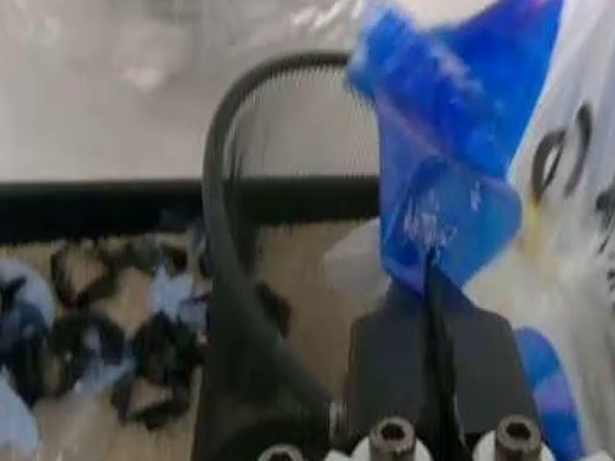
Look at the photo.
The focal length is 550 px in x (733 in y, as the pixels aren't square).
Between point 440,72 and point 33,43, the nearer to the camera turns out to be point 440,72.
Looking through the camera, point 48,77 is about 0.430 metres away.
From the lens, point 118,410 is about 0.459 metres away.
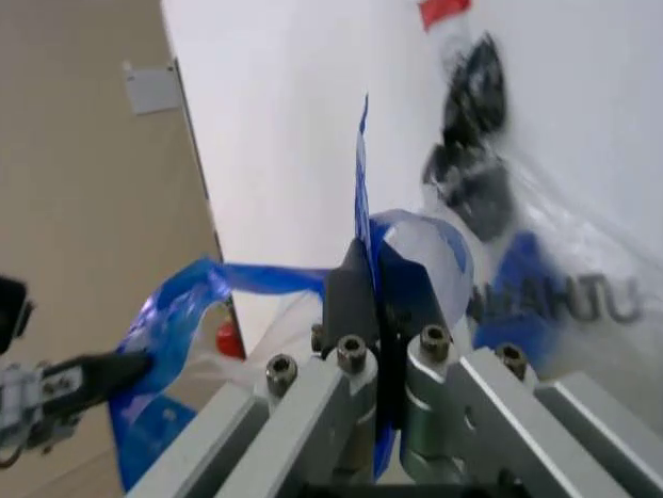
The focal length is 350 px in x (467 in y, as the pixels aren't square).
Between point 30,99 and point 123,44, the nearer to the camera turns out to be point 30,99.
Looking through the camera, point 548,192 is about 0.316 metres away.
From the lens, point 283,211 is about 0.687 metres away.
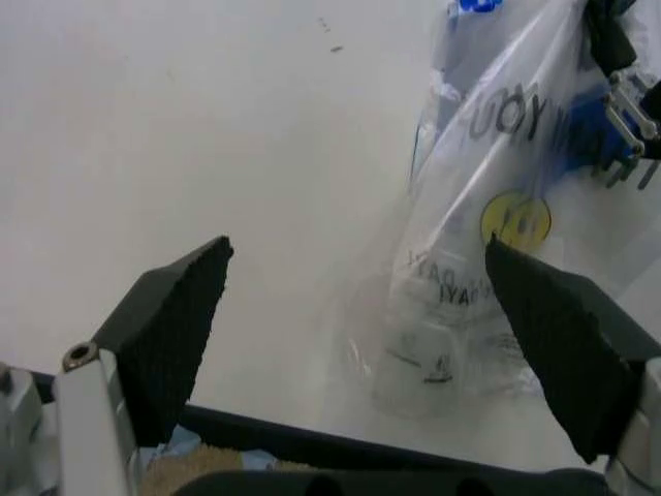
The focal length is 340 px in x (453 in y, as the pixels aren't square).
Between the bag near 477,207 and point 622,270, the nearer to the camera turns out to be the bag near 477,207.
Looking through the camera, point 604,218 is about 0.381 metres away.
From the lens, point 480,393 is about 0.415 metres away.
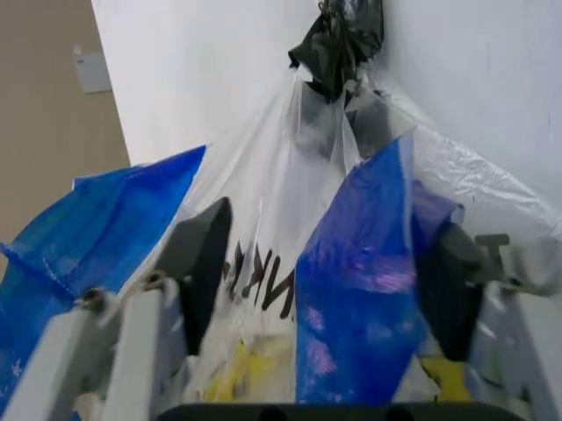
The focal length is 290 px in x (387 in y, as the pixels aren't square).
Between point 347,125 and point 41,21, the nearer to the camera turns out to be point 347,125.
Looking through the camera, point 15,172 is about 1.643 metres away.
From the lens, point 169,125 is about 0.590 metres away.
